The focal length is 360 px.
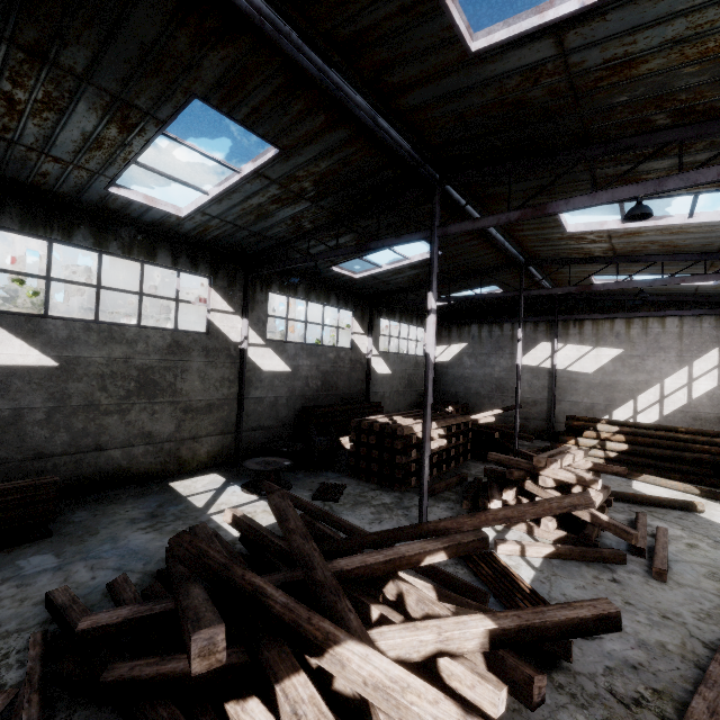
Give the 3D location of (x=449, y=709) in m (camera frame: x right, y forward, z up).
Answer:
(0.68, 2.74, -2.66)

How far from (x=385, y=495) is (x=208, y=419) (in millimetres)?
6755

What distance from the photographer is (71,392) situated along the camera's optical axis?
384 inches

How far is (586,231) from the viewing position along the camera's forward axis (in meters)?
11.1

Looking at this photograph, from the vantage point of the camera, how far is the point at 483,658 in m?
3.89

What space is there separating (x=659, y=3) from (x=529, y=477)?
8888 millimetres

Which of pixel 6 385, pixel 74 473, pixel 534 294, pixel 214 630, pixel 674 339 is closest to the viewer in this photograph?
pixel 214 630

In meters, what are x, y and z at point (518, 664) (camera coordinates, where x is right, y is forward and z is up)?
(1.58, 3.61, -3.05)

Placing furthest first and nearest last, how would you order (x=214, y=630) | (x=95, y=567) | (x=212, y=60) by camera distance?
(x=95, y=567) > (x=212, y=60) > (x=214, y=630)

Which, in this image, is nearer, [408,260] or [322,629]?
[322,629]

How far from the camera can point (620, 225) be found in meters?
10.5

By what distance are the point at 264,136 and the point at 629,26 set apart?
6.03 meters

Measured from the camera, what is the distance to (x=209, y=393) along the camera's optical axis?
12.9m

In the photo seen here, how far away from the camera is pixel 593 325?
20.2 meters

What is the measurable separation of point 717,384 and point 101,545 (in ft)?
80.0

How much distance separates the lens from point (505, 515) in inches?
207

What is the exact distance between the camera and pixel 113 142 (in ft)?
24.1

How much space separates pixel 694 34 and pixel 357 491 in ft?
37.9

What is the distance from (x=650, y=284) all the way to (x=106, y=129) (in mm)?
16145

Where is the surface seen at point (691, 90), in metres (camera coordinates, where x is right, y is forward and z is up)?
(4.92, 5.34, 4.00)

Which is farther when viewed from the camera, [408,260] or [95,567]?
[408,260]

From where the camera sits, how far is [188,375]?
12.2 m

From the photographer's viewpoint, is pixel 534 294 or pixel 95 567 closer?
pixel 95 567
